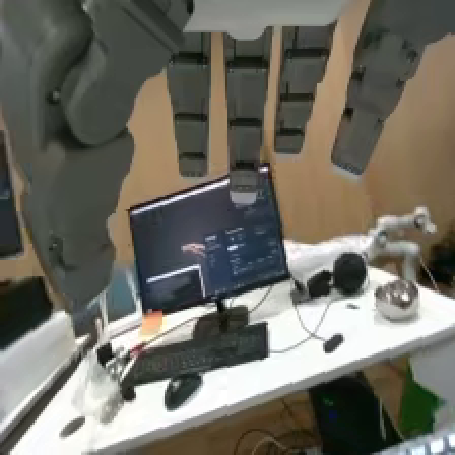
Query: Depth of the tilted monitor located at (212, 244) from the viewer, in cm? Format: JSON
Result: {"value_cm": 102.3}
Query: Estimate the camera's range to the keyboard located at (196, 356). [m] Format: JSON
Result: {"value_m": 0.849}
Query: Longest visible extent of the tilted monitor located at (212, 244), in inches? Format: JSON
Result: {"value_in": 21.1}
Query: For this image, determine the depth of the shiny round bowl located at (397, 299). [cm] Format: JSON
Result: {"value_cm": 75.5}
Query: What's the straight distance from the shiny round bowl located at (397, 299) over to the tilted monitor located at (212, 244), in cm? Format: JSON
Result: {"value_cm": 59.5}
